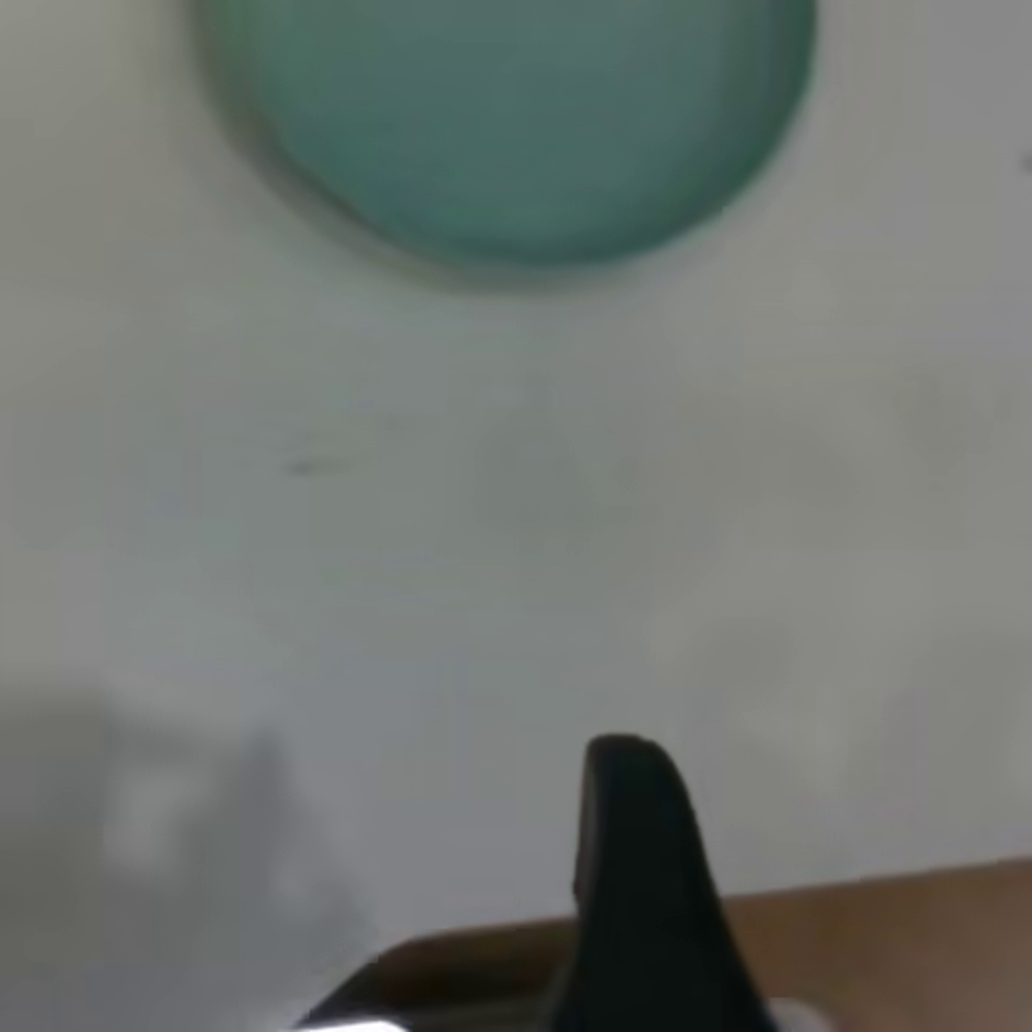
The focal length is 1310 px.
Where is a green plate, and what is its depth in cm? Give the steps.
Location: (508, 110)
Endpoints: (241, 140), (779, 140)
Size in the image = 779 - 241 = 538 px
Physical size ≈ 17.3 cm
Distance = focal length · physical size / size in the image = 1310 · 17.3 / 538 = 42.1 cm
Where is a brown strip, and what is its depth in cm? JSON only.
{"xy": [895, 927], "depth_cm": 42.1}
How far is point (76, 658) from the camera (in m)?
0.36
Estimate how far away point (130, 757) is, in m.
0.36
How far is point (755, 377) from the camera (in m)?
0.43
